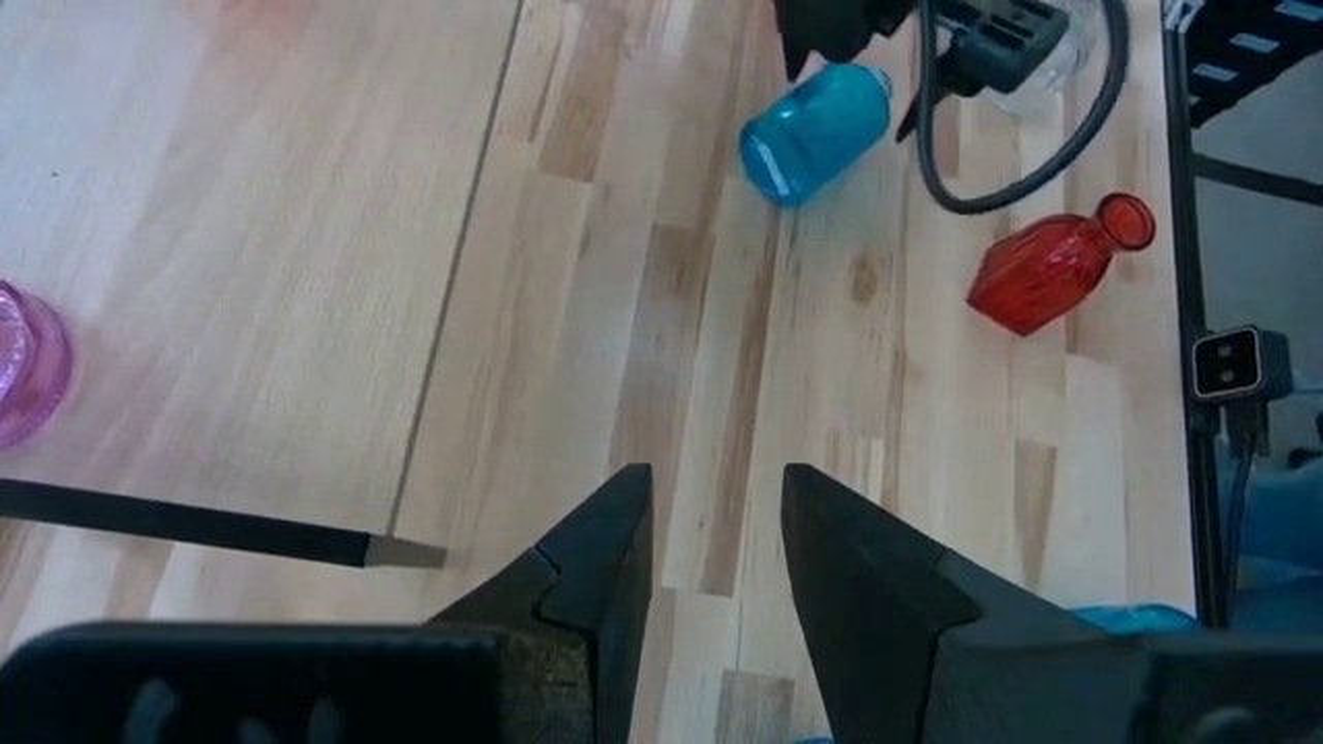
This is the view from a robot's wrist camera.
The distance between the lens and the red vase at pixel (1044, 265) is 424 mm.
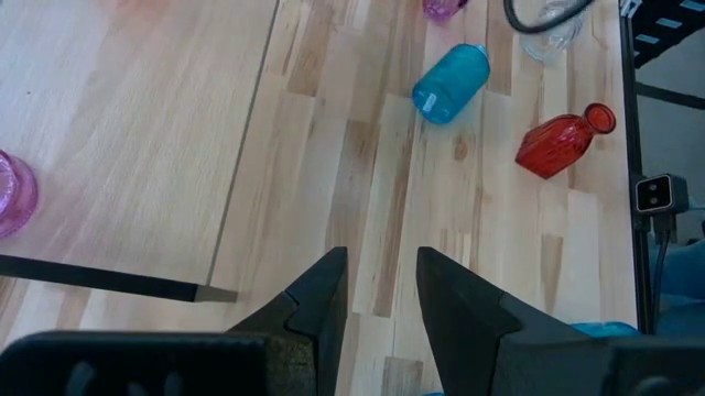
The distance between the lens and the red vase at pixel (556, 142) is 424 mm.
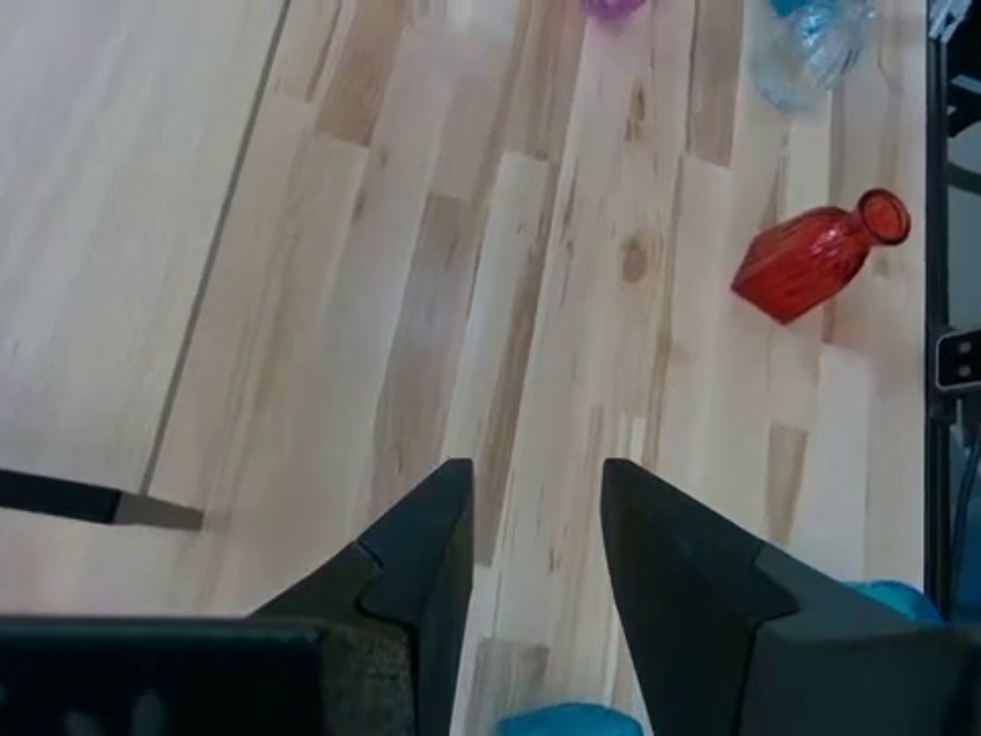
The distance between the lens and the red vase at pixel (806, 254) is 435 mm.
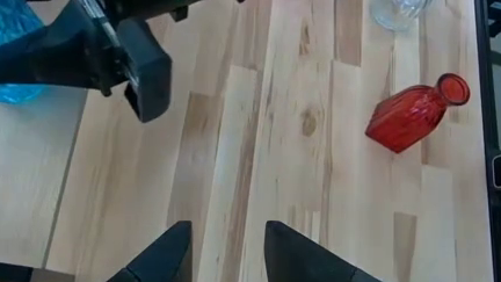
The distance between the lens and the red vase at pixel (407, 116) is 429 mm.
